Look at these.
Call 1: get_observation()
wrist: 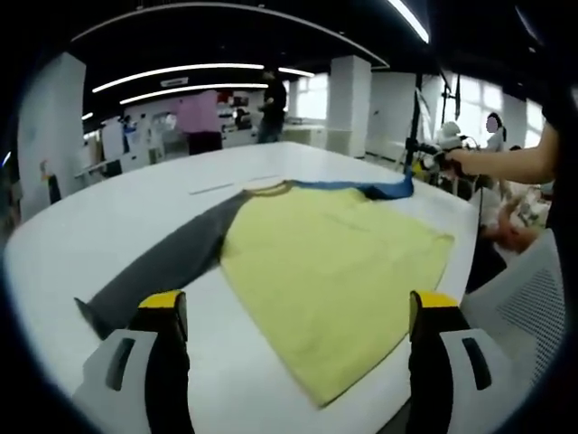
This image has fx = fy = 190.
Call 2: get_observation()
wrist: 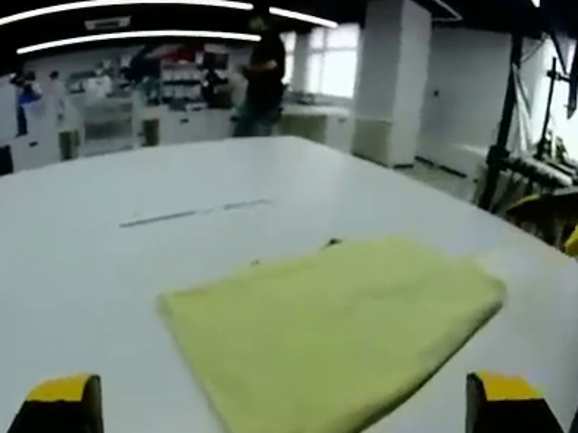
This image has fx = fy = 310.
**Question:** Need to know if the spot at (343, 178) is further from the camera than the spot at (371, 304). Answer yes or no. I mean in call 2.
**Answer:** yes

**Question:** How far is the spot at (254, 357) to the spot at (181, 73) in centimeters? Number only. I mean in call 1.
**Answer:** 647.6

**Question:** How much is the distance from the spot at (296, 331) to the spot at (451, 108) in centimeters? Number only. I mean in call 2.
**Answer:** 521.8

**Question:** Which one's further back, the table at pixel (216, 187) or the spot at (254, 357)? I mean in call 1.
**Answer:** table at pixel (216, 187)

